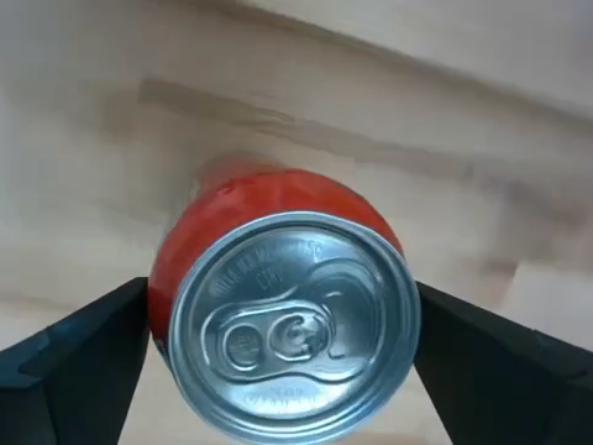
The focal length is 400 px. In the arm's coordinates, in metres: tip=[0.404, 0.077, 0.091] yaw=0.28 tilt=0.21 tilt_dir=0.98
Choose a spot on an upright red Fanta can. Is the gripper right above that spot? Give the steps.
Upright red Fanta can: pixel (281, 297)
Where the gripper would land: (276, 296)
Error right in the picture: about -0.003 m
Error up in the picture: about 0.007 m
Picture right, in the arm's axes = (cos(yaw), sin(yaw)) = (cos(0.28), sin(0.28)) = (0.961, 0.276)
Picture up, in the arm's axes = (-sin(yaw), cos(yaw)) = (-0.276, 0.961)
Move = error right * picture right + error up * picture up = -0.003 * (0.961, 0.276) + 0.007 * (-0.276, 0.961) = (-0.005, 0.006) m
New position = tip + move = (0.404, 0.077) + (-0.005, 0.006) = (0.399, 0.083) m
Distance to move = sqrt((-0.005)^2 + 0.006^2) = 0.008 m
Lined up (within 0.02 m)? 0.008 < 0.02, so yes
